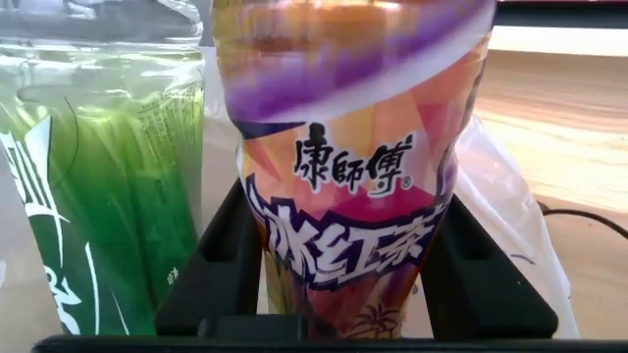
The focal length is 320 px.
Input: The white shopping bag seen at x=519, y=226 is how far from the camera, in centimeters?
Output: Roughly 17.0 centimeters
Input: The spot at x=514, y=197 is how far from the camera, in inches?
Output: Roughly 6.5 inches
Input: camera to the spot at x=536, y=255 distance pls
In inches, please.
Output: Roughly 6.6 inches
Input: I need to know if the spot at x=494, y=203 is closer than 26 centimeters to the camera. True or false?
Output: True
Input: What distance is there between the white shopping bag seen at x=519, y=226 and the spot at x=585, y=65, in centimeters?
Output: Roughly 26.8 centimeters
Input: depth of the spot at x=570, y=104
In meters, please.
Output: Roughly 0.341 meters
